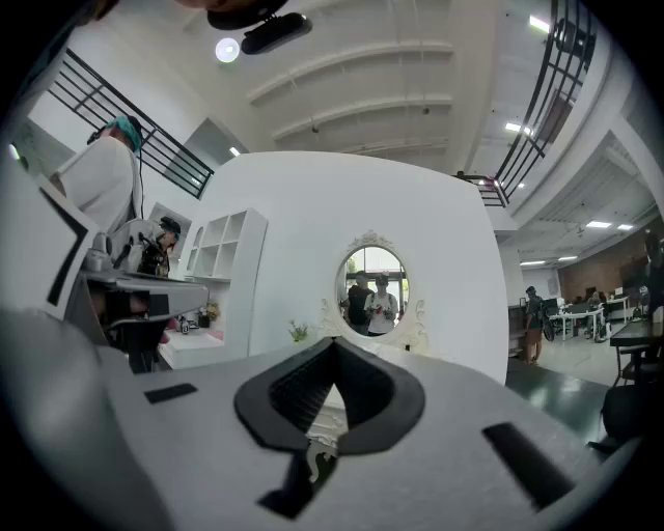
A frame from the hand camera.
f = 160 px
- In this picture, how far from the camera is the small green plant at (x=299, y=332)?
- 949 mm
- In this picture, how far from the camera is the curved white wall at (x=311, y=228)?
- 1242 mm
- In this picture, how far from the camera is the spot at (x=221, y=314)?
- 1313 mm
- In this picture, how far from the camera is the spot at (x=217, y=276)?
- 1167 mm
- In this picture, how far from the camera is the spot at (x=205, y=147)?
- 2740 mm
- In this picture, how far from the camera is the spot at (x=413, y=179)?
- 1079 mm
